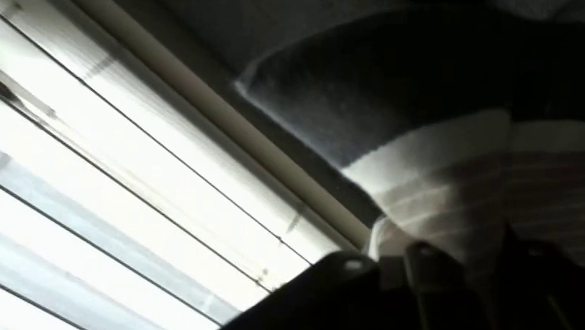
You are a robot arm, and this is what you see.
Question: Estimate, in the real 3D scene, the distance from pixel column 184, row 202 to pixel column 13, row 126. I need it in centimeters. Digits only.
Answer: 13.1

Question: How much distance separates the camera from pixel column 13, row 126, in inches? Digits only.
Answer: 15.8

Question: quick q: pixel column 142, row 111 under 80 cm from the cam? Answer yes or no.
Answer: Yes

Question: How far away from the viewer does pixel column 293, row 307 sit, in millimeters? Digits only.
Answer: 106

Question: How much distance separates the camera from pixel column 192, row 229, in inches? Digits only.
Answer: 18.5

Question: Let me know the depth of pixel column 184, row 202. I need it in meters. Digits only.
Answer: 0.452

